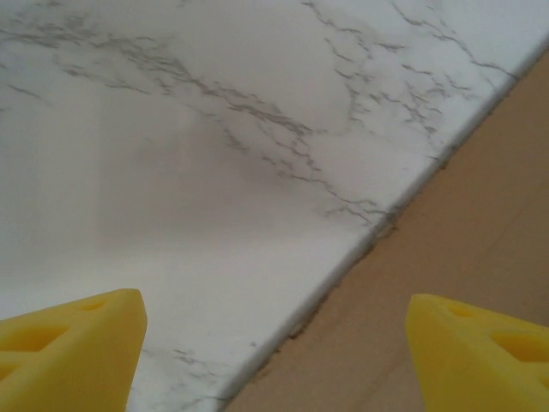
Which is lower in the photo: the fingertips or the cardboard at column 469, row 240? the fingertips
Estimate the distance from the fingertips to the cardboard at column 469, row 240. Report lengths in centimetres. 11.5 centimeters
